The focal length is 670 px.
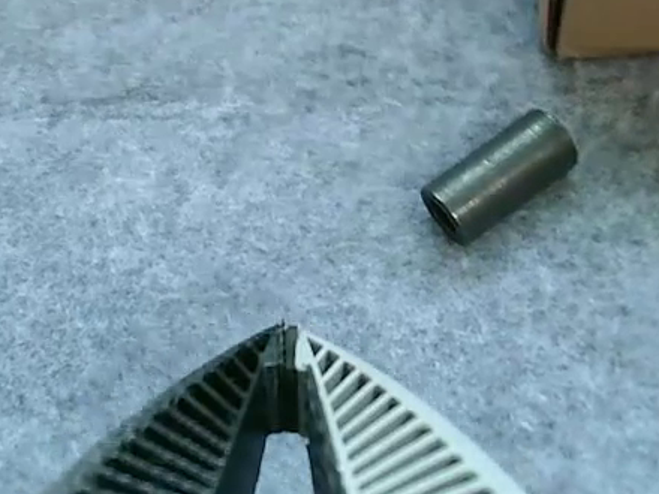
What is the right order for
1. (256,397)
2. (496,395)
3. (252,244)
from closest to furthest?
(256,397)
(496,395)
(252,244)

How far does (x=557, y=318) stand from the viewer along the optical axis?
15.5 centimetres

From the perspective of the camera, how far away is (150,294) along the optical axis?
0.177 meters

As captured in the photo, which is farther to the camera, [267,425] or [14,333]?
[14,333]

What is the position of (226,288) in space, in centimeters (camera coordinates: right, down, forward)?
(-2.6, 1.1, 17.3)

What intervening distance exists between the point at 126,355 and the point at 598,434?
0.371 ft

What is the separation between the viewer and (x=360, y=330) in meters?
0.164

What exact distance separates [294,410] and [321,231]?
6.3 centimetres

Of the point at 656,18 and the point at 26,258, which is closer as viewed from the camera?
the point at 656,18

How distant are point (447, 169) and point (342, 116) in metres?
0.034

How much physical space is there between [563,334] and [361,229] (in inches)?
2.13

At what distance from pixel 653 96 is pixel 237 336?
0.393 ft

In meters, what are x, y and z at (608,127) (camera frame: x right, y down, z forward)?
(0.069, -0.030, 0.169)

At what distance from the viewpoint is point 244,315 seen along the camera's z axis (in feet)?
0.557

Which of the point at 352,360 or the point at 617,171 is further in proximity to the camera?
the point at 617,171

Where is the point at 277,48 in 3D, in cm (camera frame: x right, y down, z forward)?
(-1.5, -5.9, 20.0)

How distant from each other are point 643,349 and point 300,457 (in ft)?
0.261

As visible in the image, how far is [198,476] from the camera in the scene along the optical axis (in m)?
0.091

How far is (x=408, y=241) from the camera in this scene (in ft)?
0.555

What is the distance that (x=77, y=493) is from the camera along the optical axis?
8.4cm

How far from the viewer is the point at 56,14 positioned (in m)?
0.225

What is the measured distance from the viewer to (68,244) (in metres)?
0.189

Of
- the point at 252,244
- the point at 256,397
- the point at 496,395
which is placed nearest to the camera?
the point at 256,397
